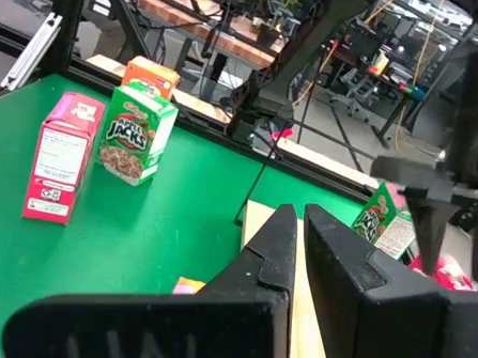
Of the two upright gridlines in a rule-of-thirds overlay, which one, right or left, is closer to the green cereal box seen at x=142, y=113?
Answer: Left
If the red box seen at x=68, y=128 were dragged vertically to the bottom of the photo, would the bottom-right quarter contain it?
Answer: No
